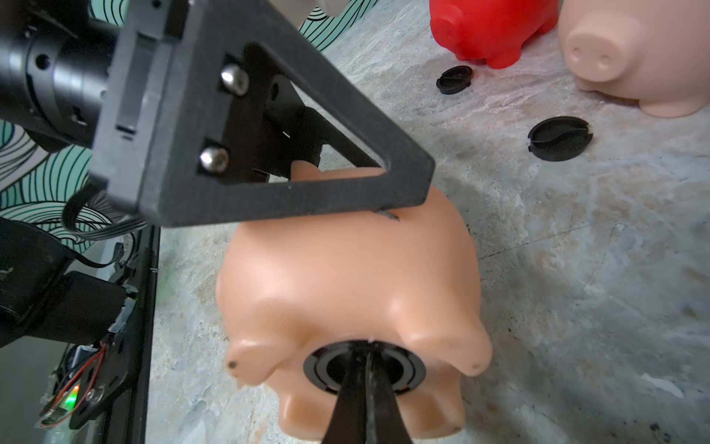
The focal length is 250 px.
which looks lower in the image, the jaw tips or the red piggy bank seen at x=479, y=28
the jaw tips

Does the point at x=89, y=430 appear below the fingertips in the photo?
yes

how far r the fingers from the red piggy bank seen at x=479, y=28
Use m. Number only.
0.245

